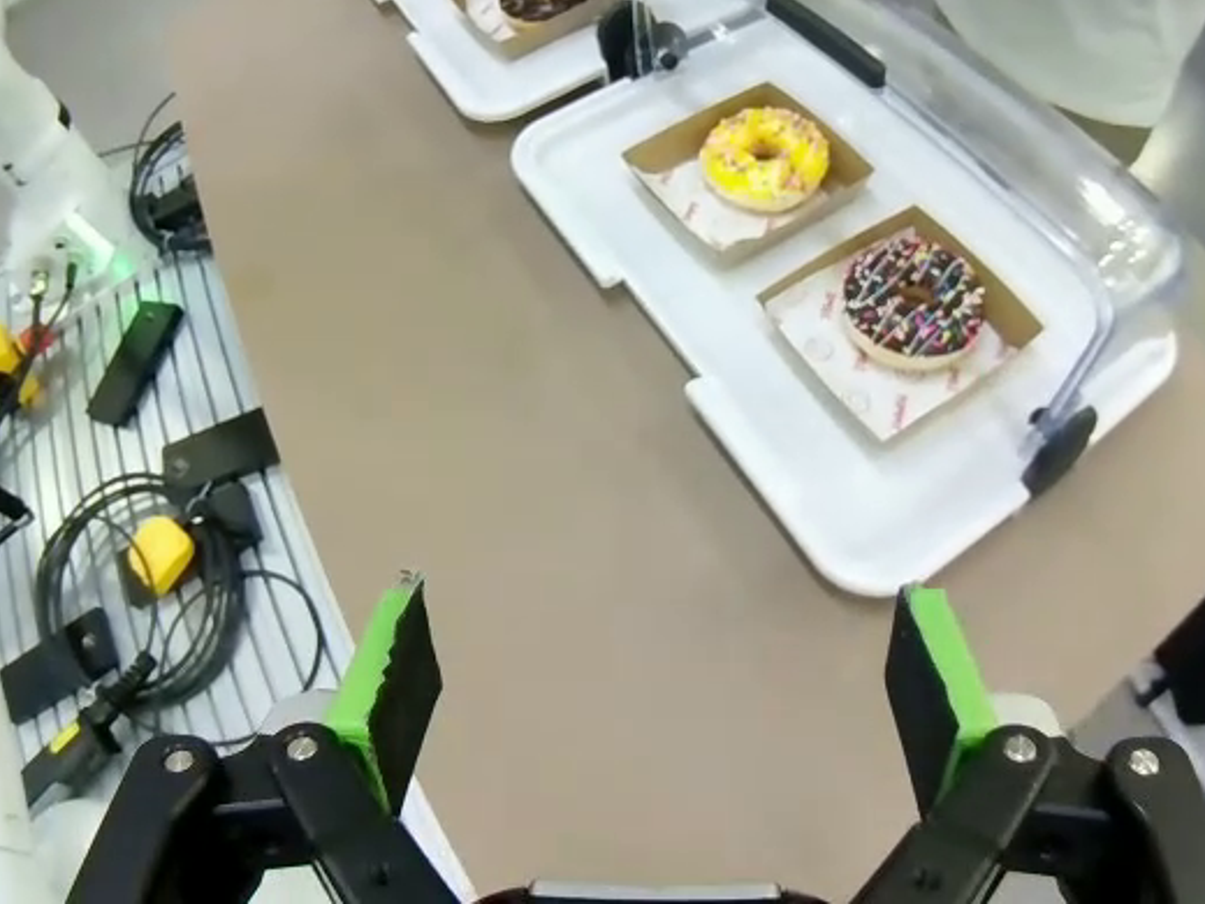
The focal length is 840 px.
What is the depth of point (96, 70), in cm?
257.4
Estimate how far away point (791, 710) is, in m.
0.431
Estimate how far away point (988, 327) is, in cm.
51.7
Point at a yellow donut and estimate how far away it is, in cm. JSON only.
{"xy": [765, 156], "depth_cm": 62.2}
